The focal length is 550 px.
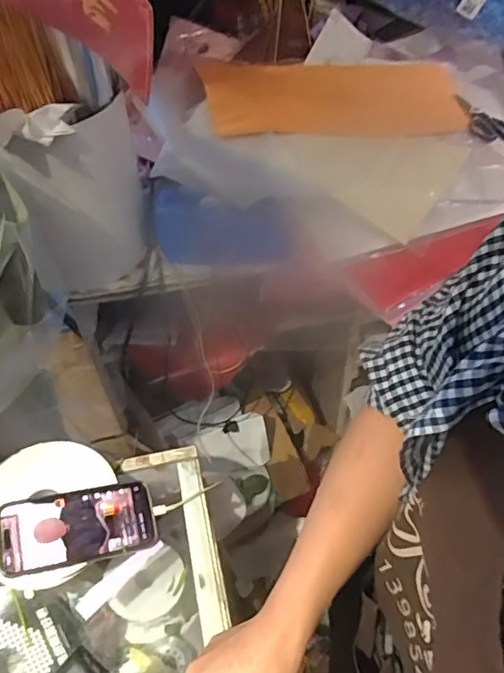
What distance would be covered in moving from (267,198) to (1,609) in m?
0.675

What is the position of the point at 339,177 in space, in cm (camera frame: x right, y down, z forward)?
(15.4, -27.7, 97.0)

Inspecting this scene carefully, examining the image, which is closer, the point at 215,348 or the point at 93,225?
the point at 93,225

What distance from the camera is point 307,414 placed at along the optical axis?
1.338 m

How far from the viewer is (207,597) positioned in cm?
53.0

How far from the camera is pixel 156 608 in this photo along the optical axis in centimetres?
59.8

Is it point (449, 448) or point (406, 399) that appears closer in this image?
point (449, 448)

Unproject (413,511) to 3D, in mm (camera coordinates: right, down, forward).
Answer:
(98, 106, 320)

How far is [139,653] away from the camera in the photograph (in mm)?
628

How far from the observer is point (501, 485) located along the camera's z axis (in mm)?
244

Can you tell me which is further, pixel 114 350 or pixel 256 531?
pixel 256 531

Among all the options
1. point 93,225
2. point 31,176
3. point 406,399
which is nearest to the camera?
point 406,399

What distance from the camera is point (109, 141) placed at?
75.3cm

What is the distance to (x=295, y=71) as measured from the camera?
116.6cm

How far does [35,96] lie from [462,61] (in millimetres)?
933

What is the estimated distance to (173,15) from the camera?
1.293 m

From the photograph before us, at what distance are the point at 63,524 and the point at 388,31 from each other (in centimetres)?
120.5

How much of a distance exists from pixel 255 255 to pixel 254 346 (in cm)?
18.2

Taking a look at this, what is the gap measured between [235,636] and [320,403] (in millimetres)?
1119

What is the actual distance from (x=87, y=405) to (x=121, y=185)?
0.969 m

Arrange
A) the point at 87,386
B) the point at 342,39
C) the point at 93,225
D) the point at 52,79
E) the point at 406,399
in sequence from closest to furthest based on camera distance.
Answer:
the point at 406,399, the point at 52,79, the point at 93,225, the point at 342,39, the point at 87,386

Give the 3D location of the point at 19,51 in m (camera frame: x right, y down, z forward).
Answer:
(-0.247, -0.303, 0.616)

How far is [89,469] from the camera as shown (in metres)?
0.606
